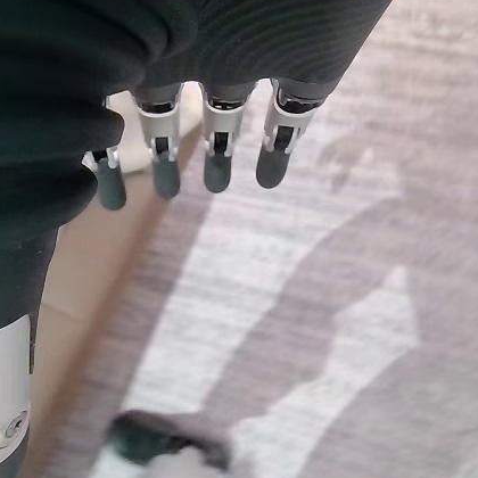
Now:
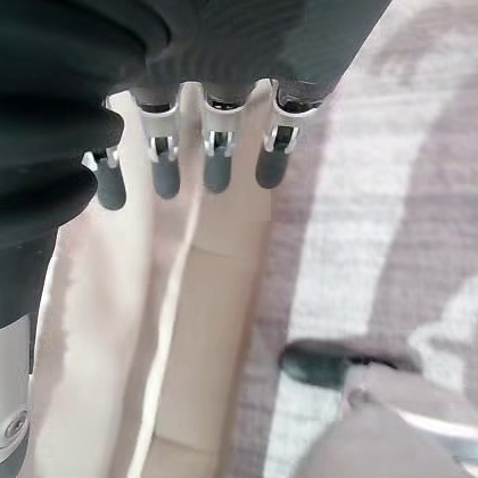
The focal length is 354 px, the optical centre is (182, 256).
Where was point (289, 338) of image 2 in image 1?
[123, 407]
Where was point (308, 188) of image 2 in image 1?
[179, 262]
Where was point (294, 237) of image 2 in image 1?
[154, 305]
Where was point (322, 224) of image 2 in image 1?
[183, 299]
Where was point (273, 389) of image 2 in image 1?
[91, 462]
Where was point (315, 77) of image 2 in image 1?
on the gripper
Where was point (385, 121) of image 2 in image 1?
[254, 221]
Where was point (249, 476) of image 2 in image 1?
out of view
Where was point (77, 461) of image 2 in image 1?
out of view
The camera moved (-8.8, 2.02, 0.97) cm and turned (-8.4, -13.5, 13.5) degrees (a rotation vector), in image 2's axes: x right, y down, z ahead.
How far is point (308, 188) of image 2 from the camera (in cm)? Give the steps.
Match in image 1: (179, 262)
Lens distortion: small
Without the rotation = (179, 262) rotated by (8.4, 13.5, -13.5) degrees = (259, 200)
Disparity in x = 259 − 308 = -49 px
Pixels from centre = 259 − 182 = 77 px
Depth = (focal length × move right − pixels from centre × move ahead) / disparity = (354 × (-8.8) − 77 × 0.97) / (-49) = (-3115.2 − 74.69) / (-49) = -3189.89 / (-49) = 65.1 cm
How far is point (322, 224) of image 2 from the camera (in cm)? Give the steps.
Match in image 1: (183, 299)
Lens distortion: small
Without the rotation = (183, 299) rotated by (8.4, 13.5, -13.5) degrees = (271, 236)
Disparity in x = 271 − 322 = -51 px
Pixels from centre = 271 − 182 = 89 px
Depth = (focal length × move right − pixels from centre × move ahead) / disparity = (354 × (-8.8) − 89 × 0.97) / (-51) = (-3115.2 − 86.33) / (-51) = -3201.53 / (-51) = 62.8 cm
